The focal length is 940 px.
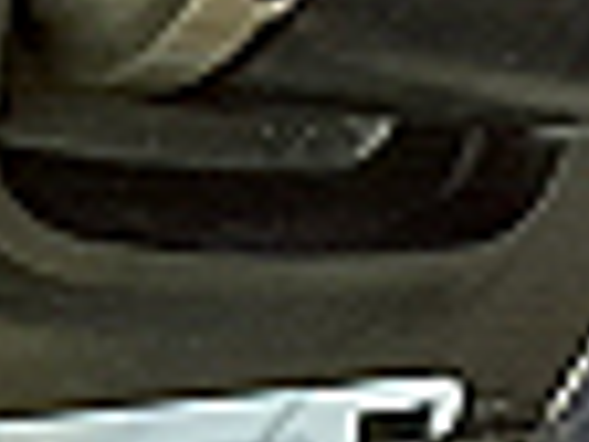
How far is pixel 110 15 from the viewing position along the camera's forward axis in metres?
0.170

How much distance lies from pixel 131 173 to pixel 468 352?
14.6 cm

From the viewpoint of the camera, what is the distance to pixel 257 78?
0.615ft

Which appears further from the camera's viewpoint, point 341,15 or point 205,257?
point 205,257

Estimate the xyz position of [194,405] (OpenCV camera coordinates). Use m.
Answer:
(-0.030, 0.054, 0.274)

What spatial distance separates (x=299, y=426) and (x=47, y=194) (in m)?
0.119

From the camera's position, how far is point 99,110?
276 millimetres

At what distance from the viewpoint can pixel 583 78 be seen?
0.227m

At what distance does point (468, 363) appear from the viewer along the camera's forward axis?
0.350 metres

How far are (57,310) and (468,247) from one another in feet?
0.423

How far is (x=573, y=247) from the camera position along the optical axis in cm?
37.2

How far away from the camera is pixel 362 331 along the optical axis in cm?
31.1

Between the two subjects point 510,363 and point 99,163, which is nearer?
point 99,163

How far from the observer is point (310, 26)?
17.4cm

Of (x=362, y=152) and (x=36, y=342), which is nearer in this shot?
(x=36, y=342)

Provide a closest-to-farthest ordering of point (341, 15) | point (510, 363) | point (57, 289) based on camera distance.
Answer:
point (341, 15) → point (57, 289) → point (510, 363)

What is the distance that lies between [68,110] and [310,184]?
9.0cm

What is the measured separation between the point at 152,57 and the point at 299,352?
14.6 centimetres

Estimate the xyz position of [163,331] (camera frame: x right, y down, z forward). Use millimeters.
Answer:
(-37, 31, 260)

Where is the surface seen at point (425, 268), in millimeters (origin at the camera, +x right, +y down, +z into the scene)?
(38, 14, 287)

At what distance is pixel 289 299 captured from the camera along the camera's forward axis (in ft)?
0.939

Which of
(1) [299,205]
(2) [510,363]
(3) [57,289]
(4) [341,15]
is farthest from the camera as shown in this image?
(2) [510,363]

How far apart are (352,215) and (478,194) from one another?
49mm
